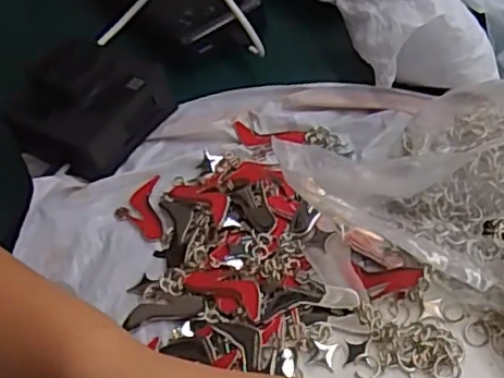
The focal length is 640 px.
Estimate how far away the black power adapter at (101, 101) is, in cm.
39.2
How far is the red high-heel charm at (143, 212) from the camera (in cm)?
36.7
